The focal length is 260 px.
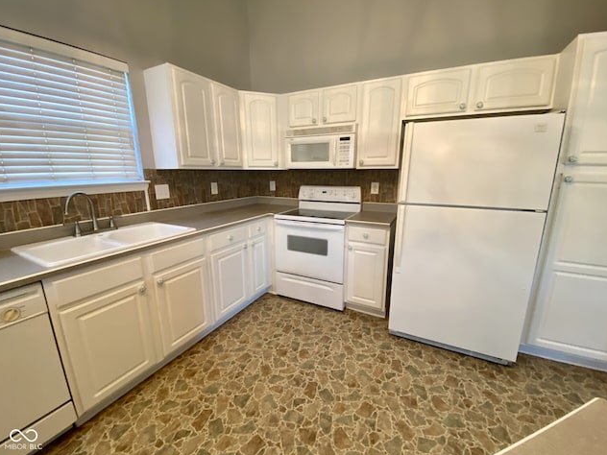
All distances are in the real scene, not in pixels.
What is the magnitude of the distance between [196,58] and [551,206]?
317 centimetres

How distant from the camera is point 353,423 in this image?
1460mm

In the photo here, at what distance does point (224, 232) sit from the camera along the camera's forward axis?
218 cm

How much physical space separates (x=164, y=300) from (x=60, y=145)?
4.07 ft

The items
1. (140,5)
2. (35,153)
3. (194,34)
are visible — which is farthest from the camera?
(194,34)

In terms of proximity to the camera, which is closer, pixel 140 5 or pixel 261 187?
pixel 140 5

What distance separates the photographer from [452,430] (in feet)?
4.68

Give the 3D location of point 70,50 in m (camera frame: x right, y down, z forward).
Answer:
(-1.52, -1.15, 1.68)

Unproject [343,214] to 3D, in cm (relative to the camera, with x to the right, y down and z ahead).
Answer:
(41, -14, 270)

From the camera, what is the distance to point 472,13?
2198mm

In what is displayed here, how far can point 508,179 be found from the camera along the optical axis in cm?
161

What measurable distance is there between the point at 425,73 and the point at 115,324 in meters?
2.79

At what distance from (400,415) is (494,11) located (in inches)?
123

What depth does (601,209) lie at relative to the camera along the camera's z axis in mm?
1588

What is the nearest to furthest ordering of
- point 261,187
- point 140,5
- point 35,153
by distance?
point 35,153, point 140,5, point 261,187

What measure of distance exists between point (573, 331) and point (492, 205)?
1.07 m

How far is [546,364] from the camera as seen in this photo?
6.22 feet

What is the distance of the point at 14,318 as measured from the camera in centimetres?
111

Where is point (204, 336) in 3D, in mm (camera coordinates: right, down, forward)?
(-838, 916, 2170)

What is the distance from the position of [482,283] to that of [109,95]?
9.91 ft

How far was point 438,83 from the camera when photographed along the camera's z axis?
2038mm

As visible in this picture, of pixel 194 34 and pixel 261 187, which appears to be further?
pixel 261 187
